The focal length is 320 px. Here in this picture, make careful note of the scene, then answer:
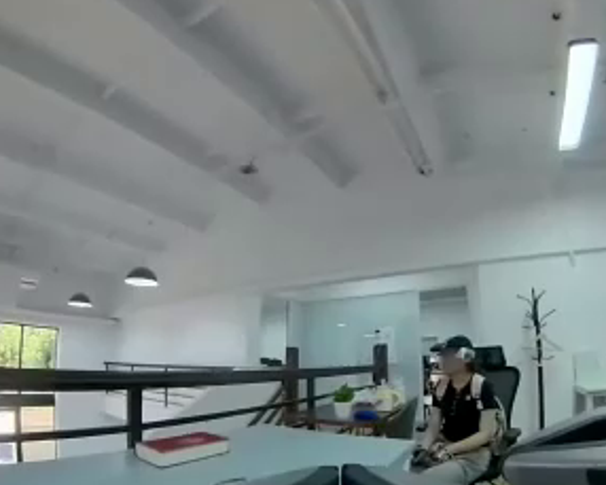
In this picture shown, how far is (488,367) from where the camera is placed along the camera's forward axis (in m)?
1.86

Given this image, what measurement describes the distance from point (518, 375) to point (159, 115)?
4.36 metres

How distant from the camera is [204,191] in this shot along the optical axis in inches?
198.68

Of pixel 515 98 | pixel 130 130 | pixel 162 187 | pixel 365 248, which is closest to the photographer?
pixel 515 98

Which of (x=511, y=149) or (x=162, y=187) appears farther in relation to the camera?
(x=162, y=187)

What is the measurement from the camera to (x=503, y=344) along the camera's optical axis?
9.673ft

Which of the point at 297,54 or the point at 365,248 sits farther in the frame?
the point at 365,248

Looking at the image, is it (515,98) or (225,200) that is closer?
(515,98)

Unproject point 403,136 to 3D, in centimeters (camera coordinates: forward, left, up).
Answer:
(345.1, -107.7, 119.9)

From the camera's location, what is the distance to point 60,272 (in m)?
5.53

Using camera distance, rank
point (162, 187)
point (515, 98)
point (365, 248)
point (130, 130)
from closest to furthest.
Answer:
point (515, 98) → point (130, 130) → point (365, 248) → point (162, 187)

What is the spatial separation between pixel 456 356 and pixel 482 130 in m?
2.85

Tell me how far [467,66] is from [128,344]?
670.6 cm

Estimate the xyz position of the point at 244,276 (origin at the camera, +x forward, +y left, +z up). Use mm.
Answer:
(5160, 947, -531)

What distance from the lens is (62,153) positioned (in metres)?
3.88

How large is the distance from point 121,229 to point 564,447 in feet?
20.80

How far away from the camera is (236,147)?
166.42 inches

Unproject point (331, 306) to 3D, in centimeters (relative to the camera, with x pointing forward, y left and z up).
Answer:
(508.6, -45.7, -102.1)

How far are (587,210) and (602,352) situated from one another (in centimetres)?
163.7

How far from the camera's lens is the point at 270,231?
17.070 ft

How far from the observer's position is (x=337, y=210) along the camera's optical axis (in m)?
4.71

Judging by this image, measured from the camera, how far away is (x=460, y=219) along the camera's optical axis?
371.8cm

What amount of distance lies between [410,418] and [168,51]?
3729 millimetres
